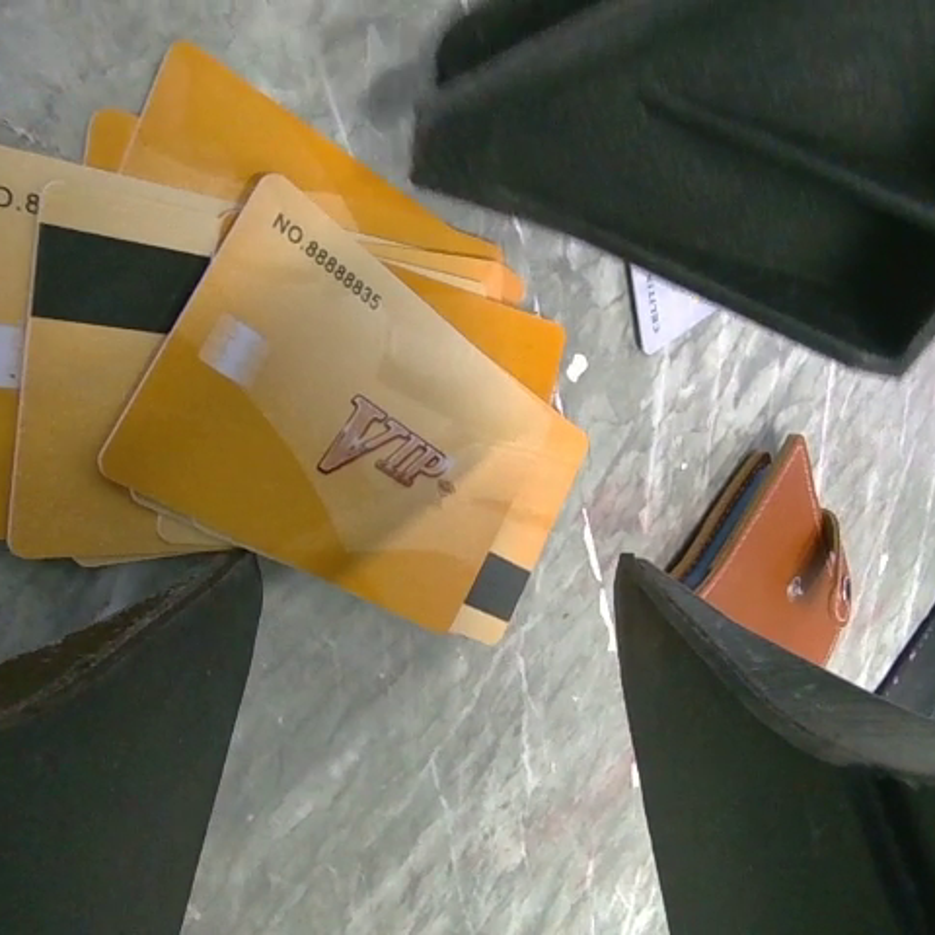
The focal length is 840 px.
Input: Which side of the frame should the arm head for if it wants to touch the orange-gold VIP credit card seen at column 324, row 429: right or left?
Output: Left
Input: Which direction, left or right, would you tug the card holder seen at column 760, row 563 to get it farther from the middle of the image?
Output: Right
